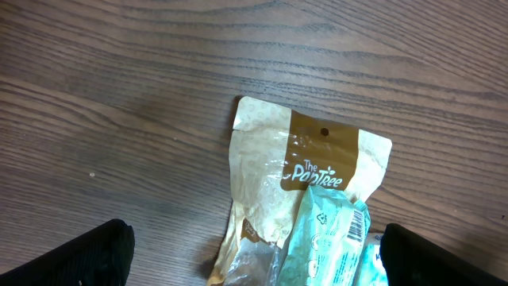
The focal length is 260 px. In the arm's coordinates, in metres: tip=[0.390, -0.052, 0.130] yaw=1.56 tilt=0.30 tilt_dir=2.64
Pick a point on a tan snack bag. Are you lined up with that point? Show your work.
Tan snack bag: at (295, 151)
Spot straight below the gripper: (233, 161)
Error right in the image ≈ 0.048 m
Error up in the image ≈ 0.008 m
Image right, in the arm's axes = (cos(yaw), sin(yaw)) = (cos(1.56), sin(1.56)) = (0.011, 1.000)
Image up, in the arm's axes = (-sin(yaw), cos(yaw)) = (-1.000, 0.011)
Move = error right × image right + error up × image up = 0.048 × (0.011, 1.000) + 0.008 × (-1.000, 0.011) = (-0.007, 0.048) m
Target = tip + move = (0.390, -0.052) + (-0.007, 0.048) = (0.383, -0.004) m
Length of the move = √((-0.007)² + 0.048²) = 0.049 m
Lined up (within 0.02 m)? 0.049 ≥ 0.02, so no
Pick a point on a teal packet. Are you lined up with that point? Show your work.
Teal packet: at (332, 225)
Spot straight below the gripper: (233, 161)
Error right in the image ≈ 0.076 m
Error up in the image ≈ -0.048 m
Image right, in the arm's axes = (cos(yaw), sin(yaw)) = (cos(1.56), sin(1.56)) = (0.011, 1.000)
Image up, in the arm's axes = (-sin(yaw), cos(yaw)) = (-1.000, 0.011)
Move = error right × image right + error up × image up = 0.076 × (0.011, 1.000) + (-0.048) × (-1.000, 0.011) = (0.049, 0.075) m
Target = tip + move = (0.390, -0.052) + (0.049, 0.075) = (0.439, 0.023) m
Length of the move = √(0.049² + 0.075²) = 0.090 m
Lined up (within 0.02 m)? 0.090 ≥ 0.02, so no
